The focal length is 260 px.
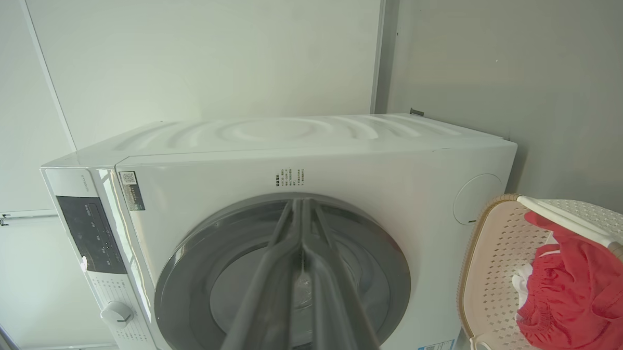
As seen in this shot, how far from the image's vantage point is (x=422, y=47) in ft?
2.64

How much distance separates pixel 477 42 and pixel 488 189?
338mm

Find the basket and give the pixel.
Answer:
(493, 273)

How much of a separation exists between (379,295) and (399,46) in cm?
85.1

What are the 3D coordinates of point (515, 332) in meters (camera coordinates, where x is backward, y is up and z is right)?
(-0.427, -0.284, 0.370)

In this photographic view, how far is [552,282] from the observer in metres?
0.36

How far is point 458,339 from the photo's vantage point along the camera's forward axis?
62.5 centimetres

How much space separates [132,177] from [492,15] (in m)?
0.73

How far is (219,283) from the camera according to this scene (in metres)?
0.47

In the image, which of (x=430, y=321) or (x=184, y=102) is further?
(x=184, y=102)

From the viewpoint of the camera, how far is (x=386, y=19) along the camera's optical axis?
0.94 m

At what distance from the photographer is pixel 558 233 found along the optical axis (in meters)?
0.38

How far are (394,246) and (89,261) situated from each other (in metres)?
0.58

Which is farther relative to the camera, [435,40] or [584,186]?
[435,40]

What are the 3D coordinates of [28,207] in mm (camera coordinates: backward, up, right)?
(-1025, -134, -1181)

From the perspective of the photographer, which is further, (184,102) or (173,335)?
(184,102)

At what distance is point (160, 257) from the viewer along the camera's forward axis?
17.26 inches

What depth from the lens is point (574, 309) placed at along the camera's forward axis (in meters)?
0.33
